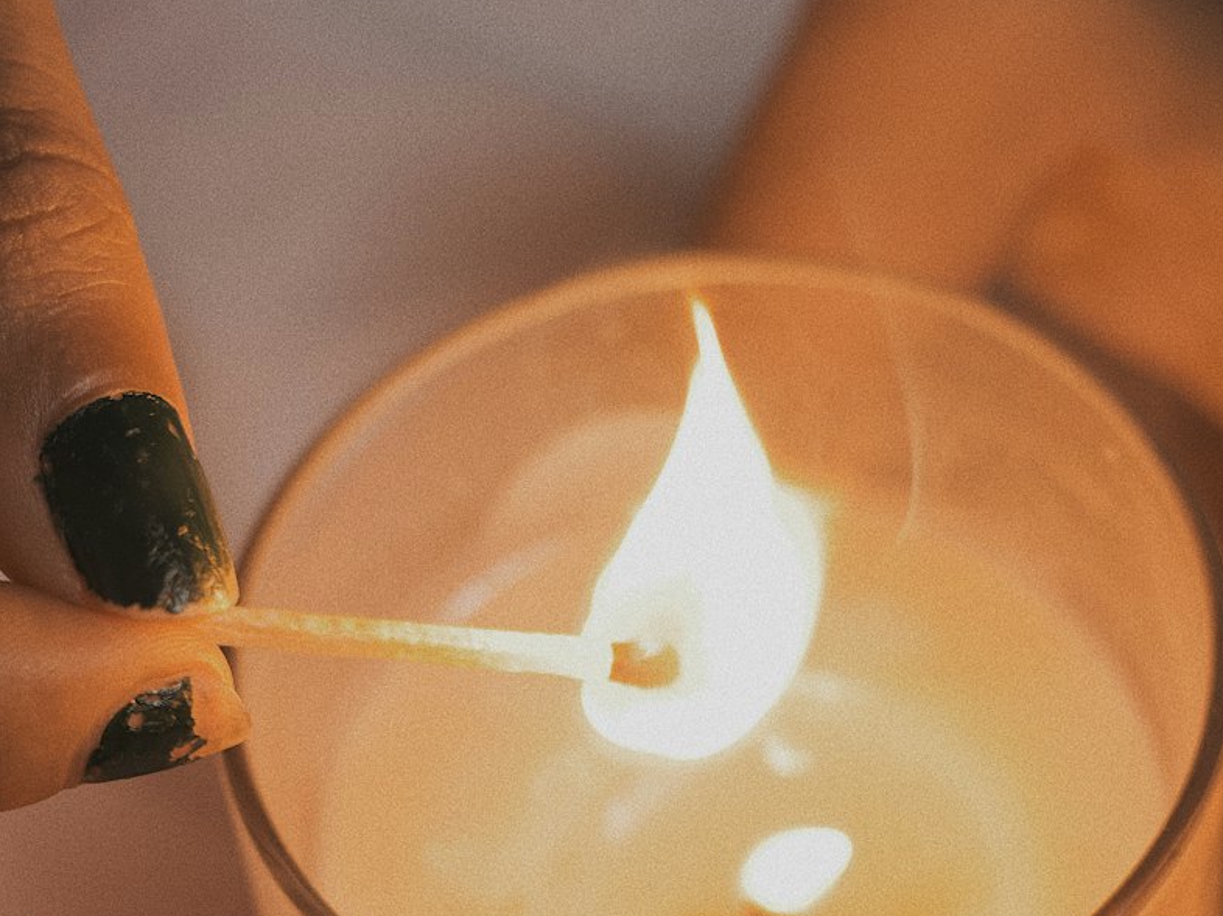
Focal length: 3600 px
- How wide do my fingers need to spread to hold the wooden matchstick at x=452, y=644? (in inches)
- About 0.1 inches.
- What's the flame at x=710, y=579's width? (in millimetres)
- About 16 millimetres.
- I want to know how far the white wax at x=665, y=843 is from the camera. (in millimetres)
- About 301 millimetres.
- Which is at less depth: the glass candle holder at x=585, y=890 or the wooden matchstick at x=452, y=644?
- The wooden matchstick.
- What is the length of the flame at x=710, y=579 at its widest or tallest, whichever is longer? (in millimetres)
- About 33 millimetres.
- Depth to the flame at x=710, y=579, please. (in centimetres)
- About 26.7 centimetres.
